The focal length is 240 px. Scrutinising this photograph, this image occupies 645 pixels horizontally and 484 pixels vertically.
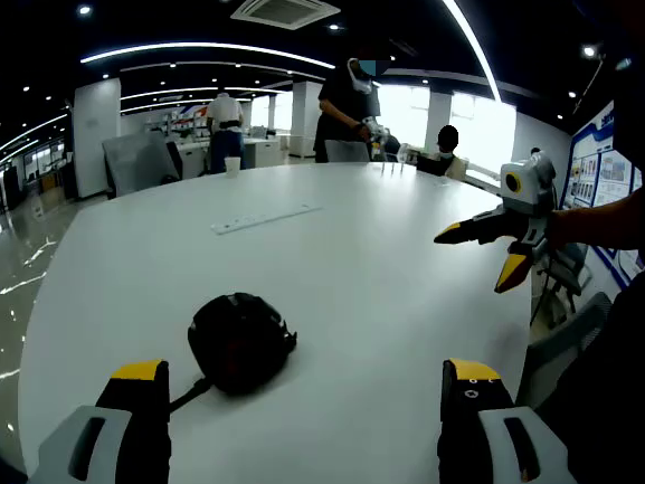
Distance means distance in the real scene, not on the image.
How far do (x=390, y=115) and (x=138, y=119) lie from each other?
6.563m

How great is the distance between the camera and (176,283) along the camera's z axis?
318 mm

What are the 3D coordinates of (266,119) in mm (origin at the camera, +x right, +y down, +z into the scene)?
(-1567, -3567, 5993)

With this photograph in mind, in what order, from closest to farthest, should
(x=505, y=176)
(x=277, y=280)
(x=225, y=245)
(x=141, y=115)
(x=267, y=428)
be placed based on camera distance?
(x=267, y=428)
(x=505, y=176)
(x=277, y=280)
(x=225, y=245)
(x=141, y=115)

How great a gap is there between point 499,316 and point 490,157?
18.416ft

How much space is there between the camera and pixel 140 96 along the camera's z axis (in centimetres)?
393.1

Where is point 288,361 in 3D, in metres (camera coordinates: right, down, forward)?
(-0.036, 0.130, 0.230)

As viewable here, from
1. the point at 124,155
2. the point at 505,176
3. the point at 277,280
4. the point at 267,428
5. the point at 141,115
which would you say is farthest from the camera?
the point at 141,115

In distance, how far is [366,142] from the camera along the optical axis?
63.39 inches

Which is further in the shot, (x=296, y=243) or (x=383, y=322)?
(x=296, y=243)

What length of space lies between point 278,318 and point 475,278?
0.408 metres

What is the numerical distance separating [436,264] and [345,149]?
1276mm

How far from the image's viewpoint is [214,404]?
0.170 m

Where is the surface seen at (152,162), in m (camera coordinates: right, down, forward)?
(-0.903, -0.441, 0.969)

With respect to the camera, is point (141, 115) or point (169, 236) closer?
point (169, 236)

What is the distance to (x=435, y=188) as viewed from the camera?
117.3 cm

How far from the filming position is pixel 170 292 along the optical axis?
0.299 metres

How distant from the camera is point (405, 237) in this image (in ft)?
1.774

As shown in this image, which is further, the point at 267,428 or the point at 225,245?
the point at 225,245

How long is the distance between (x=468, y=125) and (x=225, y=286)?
5974mm

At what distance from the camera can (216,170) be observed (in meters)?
2.476

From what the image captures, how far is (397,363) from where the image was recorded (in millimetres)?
234

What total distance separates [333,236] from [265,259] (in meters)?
0.169
